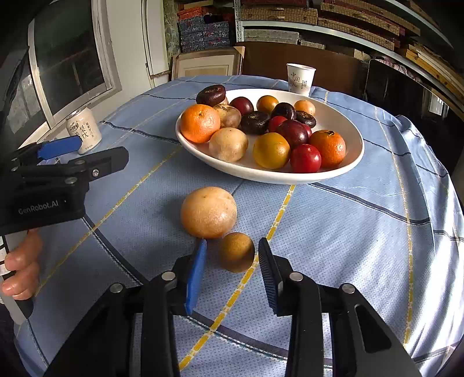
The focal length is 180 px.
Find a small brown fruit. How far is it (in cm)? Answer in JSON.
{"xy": [236, 251], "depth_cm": 11.4}
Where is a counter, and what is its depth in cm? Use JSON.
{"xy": [362, 232], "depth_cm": 13.9}
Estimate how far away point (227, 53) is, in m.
0.991
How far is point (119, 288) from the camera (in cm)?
6.1
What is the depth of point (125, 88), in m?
1.005
